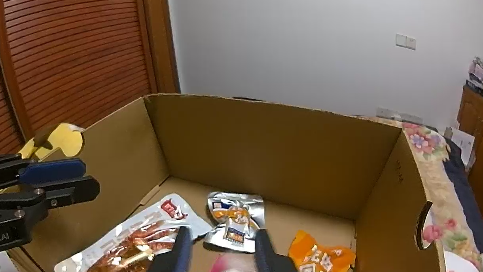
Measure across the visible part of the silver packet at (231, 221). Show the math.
Real span ≈ 5.5 cm
Edge pixels: (214, 220), (264, 225)
Span in the image = √((264 − 214)² + (225 − 220)²) = 50 px
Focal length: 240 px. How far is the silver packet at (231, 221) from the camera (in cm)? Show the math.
Depth = focal length × real span ÷ span in the image = 240 × 5.5 ÷ 50 = 26.4 cm
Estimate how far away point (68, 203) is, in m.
0.144
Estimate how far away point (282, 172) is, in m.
0.263
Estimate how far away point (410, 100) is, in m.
1.430
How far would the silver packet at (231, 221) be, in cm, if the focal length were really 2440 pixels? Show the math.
Depth = focal length × real span ÷ span in the image = 2440 × 5.5 ÷ 50 = 268.4 cm
